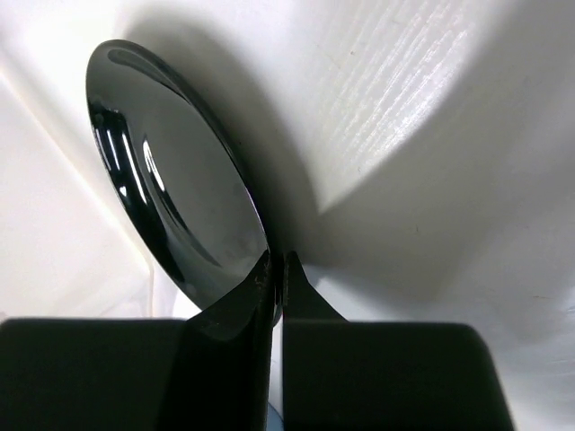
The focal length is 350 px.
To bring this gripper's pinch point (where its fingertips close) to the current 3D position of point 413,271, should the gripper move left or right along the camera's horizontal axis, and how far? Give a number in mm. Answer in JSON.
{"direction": "right", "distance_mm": 42}

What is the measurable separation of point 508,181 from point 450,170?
0.013 meters

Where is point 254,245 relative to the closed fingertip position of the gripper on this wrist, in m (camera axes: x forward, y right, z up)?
(0.006, -0.012, 0.005)

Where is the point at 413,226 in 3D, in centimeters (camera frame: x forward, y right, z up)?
(9.9, 3.3, -0.4)

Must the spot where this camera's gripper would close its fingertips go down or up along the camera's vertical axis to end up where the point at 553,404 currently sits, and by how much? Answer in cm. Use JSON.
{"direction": "down", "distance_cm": 3.3}

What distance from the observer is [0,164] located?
1.015 ft

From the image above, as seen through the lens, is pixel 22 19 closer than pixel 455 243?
No

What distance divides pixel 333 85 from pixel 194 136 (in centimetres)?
7.2

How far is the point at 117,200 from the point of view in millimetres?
297

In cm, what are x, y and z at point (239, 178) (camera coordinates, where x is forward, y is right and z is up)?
(13.6, -2.2, 1.3)

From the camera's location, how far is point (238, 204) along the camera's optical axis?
147 mm

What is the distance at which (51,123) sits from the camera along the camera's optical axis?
1.061ft

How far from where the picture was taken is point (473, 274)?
0.094m

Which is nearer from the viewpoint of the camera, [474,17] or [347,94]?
[474,17]

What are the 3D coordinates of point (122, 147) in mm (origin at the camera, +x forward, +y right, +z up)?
(194, -95, 36)

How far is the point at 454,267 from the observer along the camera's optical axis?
9.7 cm

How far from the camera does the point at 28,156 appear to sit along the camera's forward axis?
329 mm

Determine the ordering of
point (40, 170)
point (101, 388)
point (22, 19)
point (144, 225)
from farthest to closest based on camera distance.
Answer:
point (40, 170), point (22, 19), point (144, 225), point (101, 388)

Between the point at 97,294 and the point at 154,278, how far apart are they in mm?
54

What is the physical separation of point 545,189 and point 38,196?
1.192 feet

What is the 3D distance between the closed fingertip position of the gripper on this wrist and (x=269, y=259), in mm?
20

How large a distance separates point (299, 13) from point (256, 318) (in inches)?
3.05

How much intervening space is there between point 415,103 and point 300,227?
0.067 metres

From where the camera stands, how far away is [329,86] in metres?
0.096

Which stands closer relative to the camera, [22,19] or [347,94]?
[347,94]

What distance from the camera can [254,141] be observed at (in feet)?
0.425

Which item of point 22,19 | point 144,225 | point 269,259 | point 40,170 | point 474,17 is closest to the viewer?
point 474,17
